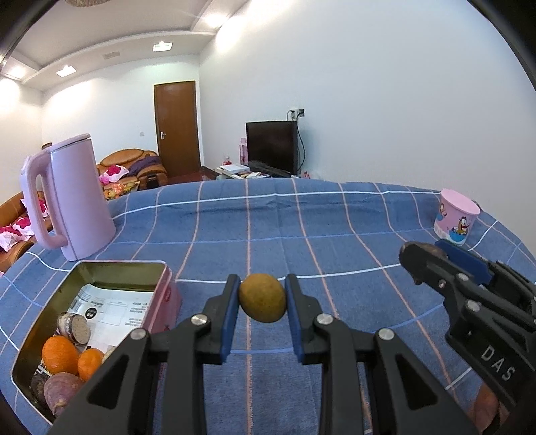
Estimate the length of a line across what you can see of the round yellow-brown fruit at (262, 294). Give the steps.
True span ≈ 2.7 cm
Opposite edges: (262, 273), (262, 322)
Apparent span = 322 - 273 = 49 px
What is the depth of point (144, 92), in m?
2.83
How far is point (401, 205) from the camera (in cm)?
34.6
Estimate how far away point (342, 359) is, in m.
0.06
